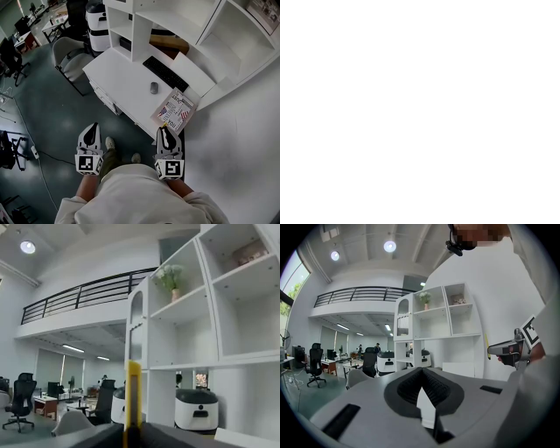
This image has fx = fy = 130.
depth check: the point at column 142, row 429 beyond the point at column 130, row 312?
(A) No
(B) Yes
=> (A) No
what is the distance from camera to the point at column 54, row 425 minus the distance to the yellow utility knife @ column 130, row 402
(A) 456.7 cm
(B) 105.5 cm
(C) 219.5 cm
(D) 50.7 cm
=> (C) 219.5 cm
If you measured from the camera, would the point at column 124, row 447 or the point at column 135, row 275 be closer?
(A) the point at column 124, row 447
(B) the point at column 135, row 275
=> (A) the point at column 124, row 447
how far away is the point at column 142, row 429 from the yellow utility knife @ column 130, row 402
(A) 4.4 cm
(B) 1.3 cm
(C) 8.0 cm
(D) 2.4 cm
=> (D) 2.4 cm
How far from the camera would you say the point at column 241, row 420 is?
(A) 39.7 cm
(B) 82.6 cm
(C) 172.1 cm
(D) 358.6 cm
=> (B) 82.6 cm
Estimate depth: the point at column 59, row 393.
(A) 252.7 cm
(B) 490.0 cm
=> (B) 490.0 cm
Estimate the true distance between the point at column 130, row 312 and the point at column 135, row 275.
(A) 112.4 cm
(B) 52.2 cm
(C) 242.0 cm
(D) 520.8 cm
=> (C) 242.0 cm
